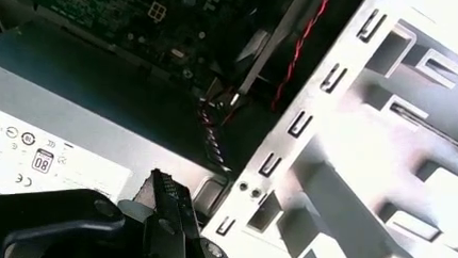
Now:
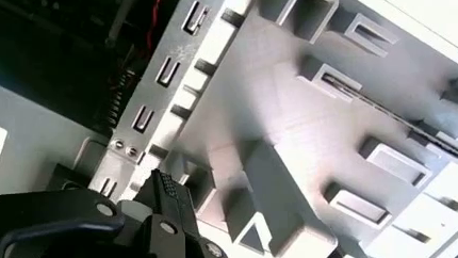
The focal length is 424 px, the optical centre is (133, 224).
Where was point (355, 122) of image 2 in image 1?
[415, 147]
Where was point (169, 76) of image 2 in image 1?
[301, 127]
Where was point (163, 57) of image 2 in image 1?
[297, 110]
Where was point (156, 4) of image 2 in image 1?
[292, 62]
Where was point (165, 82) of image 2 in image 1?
[296, 133]
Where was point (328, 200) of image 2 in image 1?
[384, 221]
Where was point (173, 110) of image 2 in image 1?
hidden
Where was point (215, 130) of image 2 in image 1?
hidden
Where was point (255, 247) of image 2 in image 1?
out of view
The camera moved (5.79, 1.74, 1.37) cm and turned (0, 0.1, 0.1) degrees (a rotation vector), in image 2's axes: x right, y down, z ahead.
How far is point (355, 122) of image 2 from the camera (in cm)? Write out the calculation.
Same point in image 1: (415, 147)
Lens distortion: too large to triangulate
Depth ≈ 34.0 cm
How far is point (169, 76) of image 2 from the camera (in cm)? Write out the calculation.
Same point in image 1: (301, 127)
Lens distortion: small
Corrected for the turn = (301, 127) rotated by (0, -0.1, -0.1) degrees = (300, 127)
Disparity in x = 300 − 169 = 131 px
Pixels from centre = 300 − 133 = 167 px
Depth = (focal length × move right − pixels from centre × move ahead) ÷ disparity = (424 × 5.79 − 167 × 1.37) ÷ 131 = (2454.96 − 228.79) ÷ 131 = 2226.17 ÷ 131 = 17.0 cm
